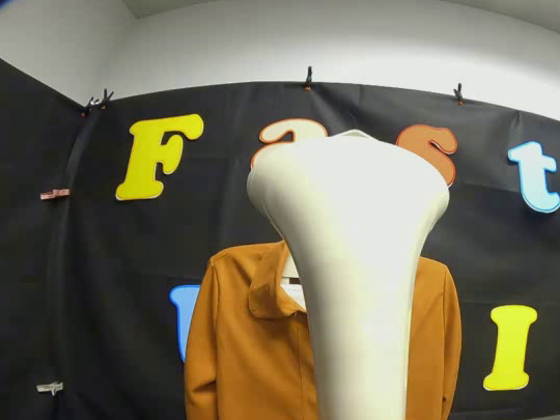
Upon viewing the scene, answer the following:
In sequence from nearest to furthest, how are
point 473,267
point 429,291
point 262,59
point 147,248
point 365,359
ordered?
1. point 365,359
2. point 429,291
3. point 473,267
4. point 147,248
5. point 262,59

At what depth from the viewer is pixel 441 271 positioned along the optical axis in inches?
19.92

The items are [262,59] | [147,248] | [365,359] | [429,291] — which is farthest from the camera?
[262,59]

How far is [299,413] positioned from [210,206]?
770 millimetres

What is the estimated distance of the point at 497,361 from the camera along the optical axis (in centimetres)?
79.5

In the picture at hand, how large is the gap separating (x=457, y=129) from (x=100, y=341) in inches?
58.35

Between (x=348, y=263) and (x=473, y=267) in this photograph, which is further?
(x=473, y=267)

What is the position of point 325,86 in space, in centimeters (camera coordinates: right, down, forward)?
(13.2, -51.5, 114.9)

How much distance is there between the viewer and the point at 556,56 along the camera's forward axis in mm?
1133

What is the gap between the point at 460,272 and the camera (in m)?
0.889

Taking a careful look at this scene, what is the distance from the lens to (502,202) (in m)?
0.941

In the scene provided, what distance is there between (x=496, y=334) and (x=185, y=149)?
1238 mm

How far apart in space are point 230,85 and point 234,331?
104.1cm

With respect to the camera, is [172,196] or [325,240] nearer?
[325,240]

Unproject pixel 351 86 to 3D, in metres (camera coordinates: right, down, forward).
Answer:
(0.220, -0.516, 1.132)

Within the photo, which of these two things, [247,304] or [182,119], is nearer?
[247,304]

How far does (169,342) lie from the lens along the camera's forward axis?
0.957m

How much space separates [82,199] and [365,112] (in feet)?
3.524

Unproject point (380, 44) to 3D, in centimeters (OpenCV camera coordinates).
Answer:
(34.9, -82.3, 123.1)

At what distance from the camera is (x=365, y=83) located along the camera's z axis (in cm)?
116.5

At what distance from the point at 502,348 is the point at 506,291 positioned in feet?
0.709

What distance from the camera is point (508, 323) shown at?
82.4 cm

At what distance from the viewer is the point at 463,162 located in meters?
0.995
